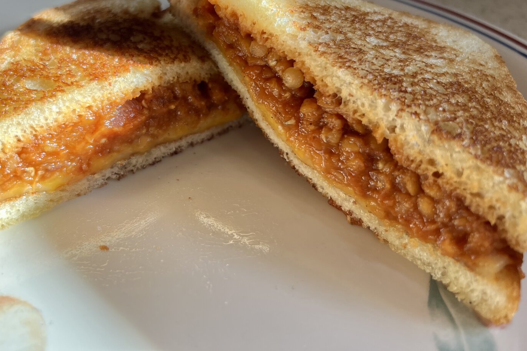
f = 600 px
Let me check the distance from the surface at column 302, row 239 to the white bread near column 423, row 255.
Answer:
35 millimeters
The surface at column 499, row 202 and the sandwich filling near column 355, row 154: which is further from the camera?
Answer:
The sandwich filling near column 355, row 154
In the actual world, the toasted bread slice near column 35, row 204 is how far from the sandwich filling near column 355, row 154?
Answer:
101 millimeters
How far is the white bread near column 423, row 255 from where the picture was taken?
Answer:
174 millimeters
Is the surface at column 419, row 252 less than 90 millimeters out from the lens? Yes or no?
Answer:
No
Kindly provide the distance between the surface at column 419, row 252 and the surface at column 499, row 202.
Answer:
29 millimeters
